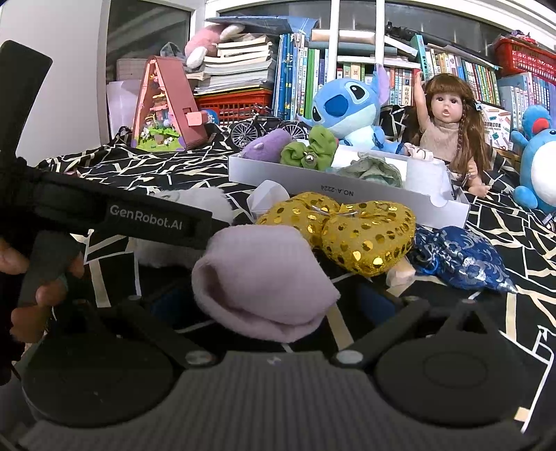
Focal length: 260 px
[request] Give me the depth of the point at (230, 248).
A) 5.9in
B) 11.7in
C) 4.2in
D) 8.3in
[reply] C)
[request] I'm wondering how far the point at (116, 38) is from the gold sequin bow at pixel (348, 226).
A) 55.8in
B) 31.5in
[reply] B)
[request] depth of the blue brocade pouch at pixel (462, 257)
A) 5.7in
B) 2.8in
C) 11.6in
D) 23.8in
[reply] A)
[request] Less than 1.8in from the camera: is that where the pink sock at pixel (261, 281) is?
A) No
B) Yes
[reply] A)
